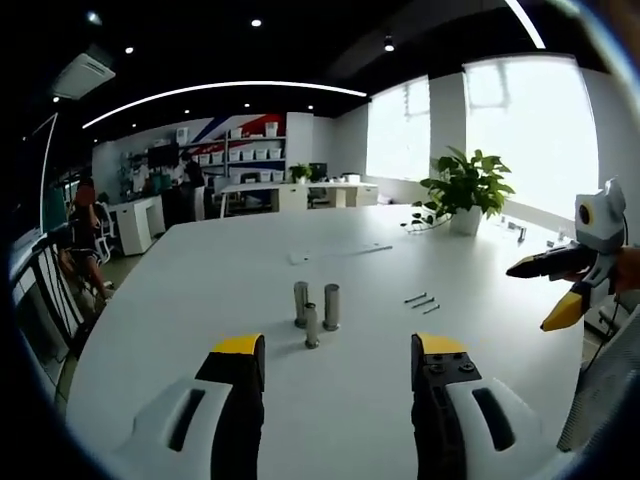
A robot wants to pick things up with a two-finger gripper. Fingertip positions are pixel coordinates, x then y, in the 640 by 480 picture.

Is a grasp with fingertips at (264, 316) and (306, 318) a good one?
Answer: No

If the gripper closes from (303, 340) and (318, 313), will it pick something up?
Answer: Yes

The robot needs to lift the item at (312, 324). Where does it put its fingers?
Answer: [[291, 329], [329, 322]]

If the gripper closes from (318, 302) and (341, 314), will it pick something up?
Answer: Yes

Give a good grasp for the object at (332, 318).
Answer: [[316, 306], [347, 307]]

